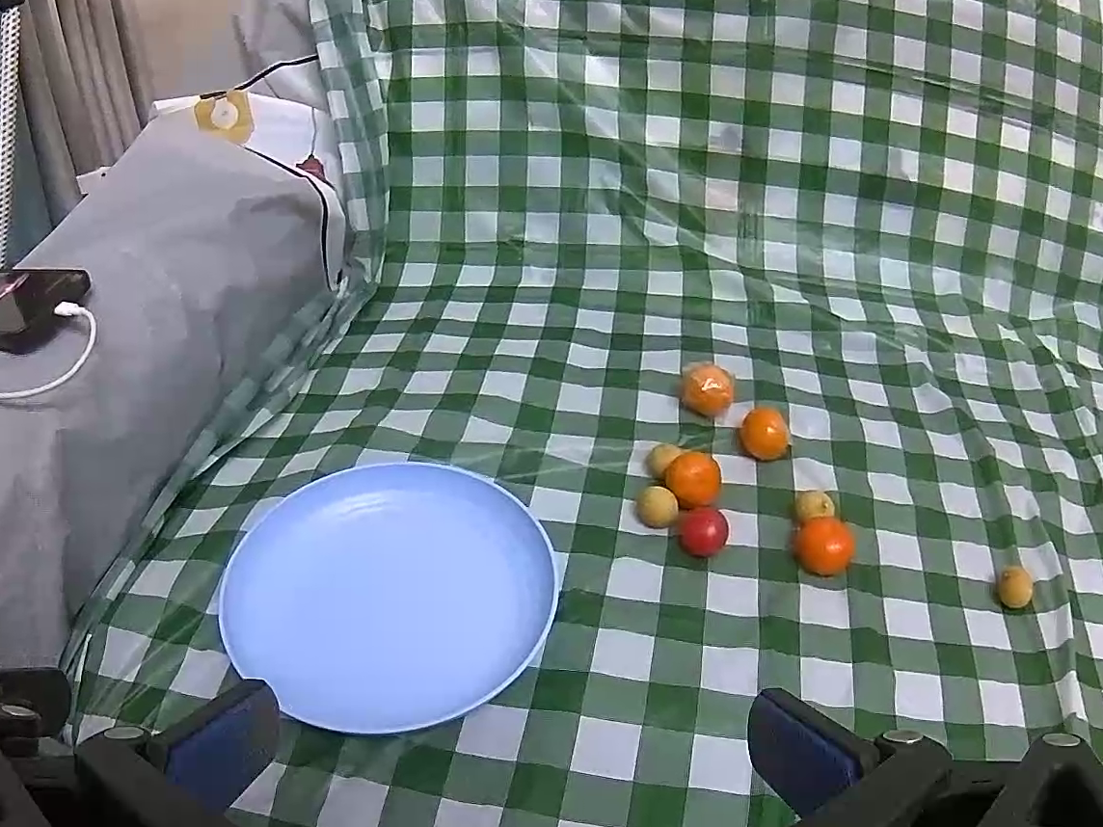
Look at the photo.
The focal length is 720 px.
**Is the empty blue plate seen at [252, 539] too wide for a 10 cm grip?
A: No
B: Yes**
B

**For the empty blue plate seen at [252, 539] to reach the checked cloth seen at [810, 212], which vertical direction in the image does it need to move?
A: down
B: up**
B

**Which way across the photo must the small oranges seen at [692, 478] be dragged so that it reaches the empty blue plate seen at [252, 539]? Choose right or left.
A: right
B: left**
B

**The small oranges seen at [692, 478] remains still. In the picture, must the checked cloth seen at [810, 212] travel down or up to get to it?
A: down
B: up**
A

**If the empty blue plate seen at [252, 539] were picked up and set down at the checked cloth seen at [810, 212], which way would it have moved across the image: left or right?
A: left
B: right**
B

